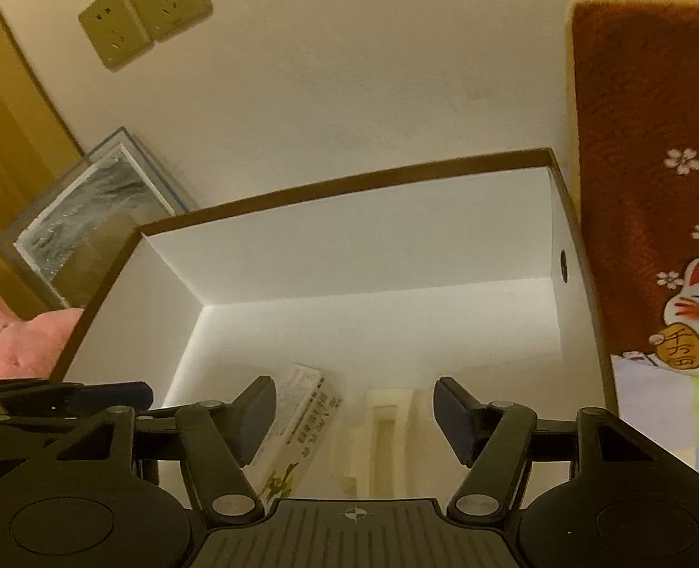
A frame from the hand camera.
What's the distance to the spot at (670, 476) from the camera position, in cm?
Looks like 5.3 cm.

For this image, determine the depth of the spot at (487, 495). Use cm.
Close to 5.9 cm.

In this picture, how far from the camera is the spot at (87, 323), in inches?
It's roughly 11.1 in from the lens.

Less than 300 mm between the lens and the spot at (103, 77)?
no

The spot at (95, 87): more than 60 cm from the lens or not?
no

